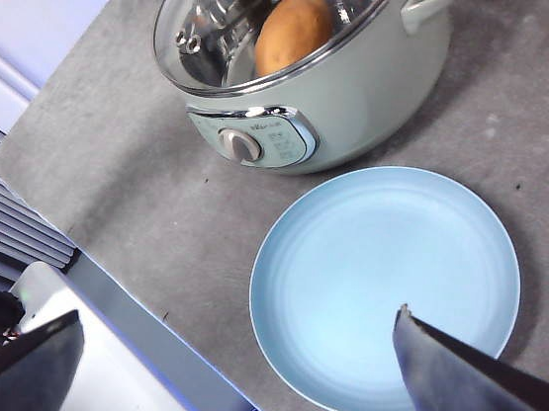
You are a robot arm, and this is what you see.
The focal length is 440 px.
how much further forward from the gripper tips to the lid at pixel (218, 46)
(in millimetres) 341 mm
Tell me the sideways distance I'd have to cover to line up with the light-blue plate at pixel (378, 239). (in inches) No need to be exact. 5 in to the right
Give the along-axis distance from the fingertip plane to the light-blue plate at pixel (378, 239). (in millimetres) 230 mm
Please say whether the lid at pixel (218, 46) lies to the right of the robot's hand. nope
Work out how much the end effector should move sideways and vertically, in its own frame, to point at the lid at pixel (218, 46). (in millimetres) 20 mm to the left / 86 mm up
